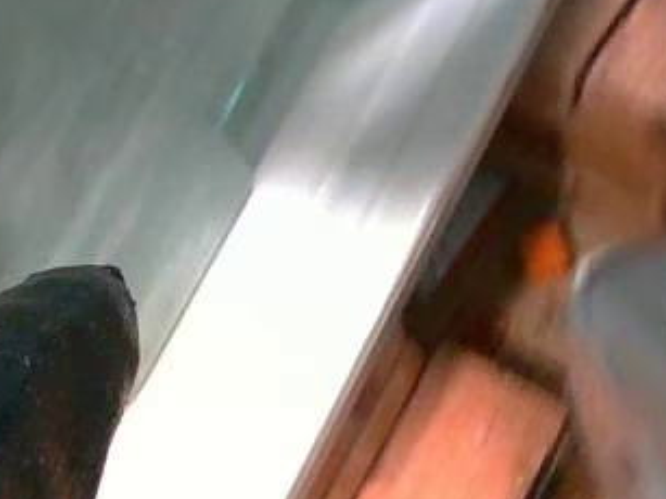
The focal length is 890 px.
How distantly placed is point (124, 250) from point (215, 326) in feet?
0.165

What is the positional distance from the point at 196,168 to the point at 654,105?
0.732 ft

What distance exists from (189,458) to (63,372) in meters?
0.278

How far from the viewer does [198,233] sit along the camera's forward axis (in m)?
0.375

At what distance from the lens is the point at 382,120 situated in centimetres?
38.4

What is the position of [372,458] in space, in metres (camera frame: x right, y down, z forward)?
(0.021, 0.116, 0.489)

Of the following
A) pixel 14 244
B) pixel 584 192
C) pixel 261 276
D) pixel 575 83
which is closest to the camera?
pixel 14 244

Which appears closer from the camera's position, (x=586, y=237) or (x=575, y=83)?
(x=575, y=83)

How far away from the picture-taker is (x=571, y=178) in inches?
21.42

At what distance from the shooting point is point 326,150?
384mm

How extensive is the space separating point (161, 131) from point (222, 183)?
5.0 cm

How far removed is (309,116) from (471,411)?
20.9cm

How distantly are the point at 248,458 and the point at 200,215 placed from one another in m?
0.103

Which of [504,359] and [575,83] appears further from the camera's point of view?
[504,359]

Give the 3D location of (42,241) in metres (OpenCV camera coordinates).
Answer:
(-0.099, -0.002, 0.302)

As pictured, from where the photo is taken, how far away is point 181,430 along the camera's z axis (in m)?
0.350

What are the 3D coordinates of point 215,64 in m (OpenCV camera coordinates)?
(-0.047, -0.074, 0.354)

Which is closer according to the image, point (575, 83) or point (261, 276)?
point (261, 276)

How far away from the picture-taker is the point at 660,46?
423 millimetres

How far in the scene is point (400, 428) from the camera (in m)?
0.505

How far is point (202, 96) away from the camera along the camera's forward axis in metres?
0.352

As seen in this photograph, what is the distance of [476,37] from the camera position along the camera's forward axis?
0.389 meters

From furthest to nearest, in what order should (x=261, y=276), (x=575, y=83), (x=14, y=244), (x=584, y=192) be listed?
(x=584, y=192)
(x=575, y=83)
(x=261, y=276)
(x=14, y=244)
